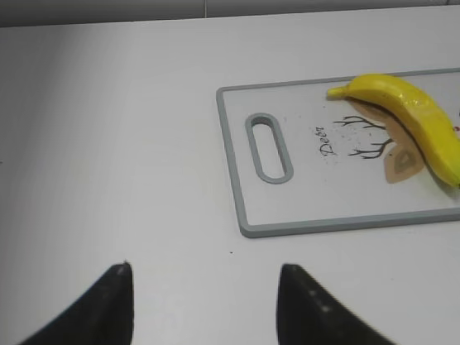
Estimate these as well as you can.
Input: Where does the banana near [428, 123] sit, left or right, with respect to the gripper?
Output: right
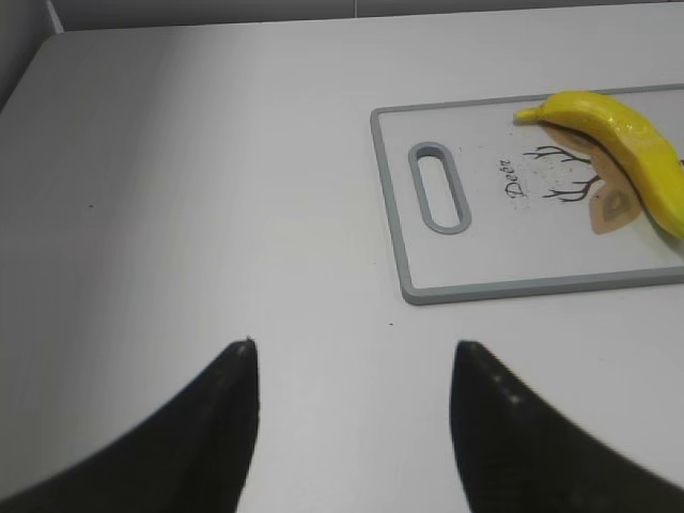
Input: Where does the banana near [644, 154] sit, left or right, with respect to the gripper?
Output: right
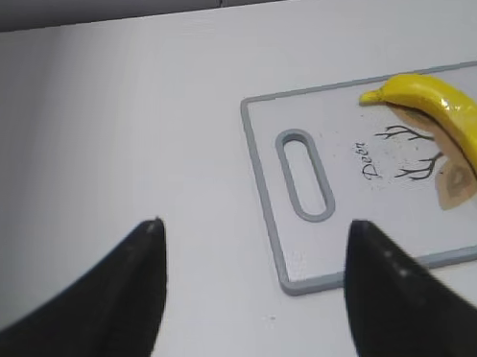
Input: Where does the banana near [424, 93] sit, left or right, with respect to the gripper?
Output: right
